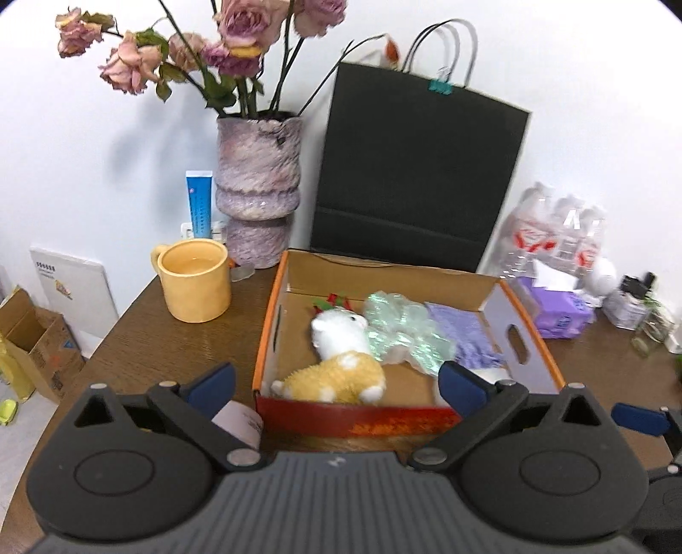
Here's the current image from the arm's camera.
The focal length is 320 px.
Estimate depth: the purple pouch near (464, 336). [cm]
40.4 centimeters.
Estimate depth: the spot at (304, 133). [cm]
46.7 centimeters.
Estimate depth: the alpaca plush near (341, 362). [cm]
29.7 centimeters.
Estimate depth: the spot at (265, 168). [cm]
39.5 centimeters.
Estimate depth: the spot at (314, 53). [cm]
39.3 centimeters.
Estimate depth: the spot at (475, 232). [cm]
41.1 centimeters.
